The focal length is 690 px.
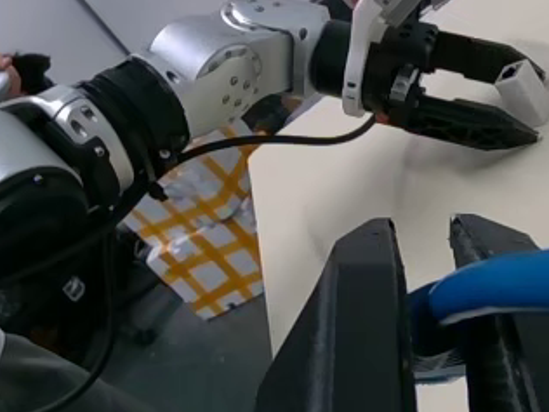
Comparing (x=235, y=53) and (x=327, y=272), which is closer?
(x=327, y=272)

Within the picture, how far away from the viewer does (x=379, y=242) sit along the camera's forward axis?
0.08m

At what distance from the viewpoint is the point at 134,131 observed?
364mm

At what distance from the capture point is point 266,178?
0.59m

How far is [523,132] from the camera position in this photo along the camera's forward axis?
359 mm

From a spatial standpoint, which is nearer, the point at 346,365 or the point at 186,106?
the point at 346,365

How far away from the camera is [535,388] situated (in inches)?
2.41

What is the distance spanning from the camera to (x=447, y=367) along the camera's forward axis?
8.8 centimetres

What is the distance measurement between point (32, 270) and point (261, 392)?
287mm

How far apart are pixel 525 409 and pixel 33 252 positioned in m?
0.30

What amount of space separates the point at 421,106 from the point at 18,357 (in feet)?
1.71

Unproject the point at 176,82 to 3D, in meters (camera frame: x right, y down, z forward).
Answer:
(-0.052, -0.067, 0.374)

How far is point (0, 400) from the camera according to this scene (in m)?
0.69

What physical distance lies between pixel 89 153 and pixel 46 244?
48mm

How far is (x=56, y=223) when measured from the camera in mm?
331

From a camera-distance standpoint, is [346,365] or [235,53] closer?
[346,365]

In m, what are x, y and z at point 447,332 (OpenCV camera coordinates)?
(0.021, 0.015, 0.080)

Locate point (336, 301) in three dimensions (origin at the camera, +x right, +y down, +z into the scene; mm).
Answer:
(7, 10, 72)

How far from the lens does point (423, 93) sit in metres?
0.38

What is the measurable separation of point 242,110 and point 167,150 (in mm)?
57

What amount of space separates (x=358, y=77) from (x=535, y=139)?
0.342 ft
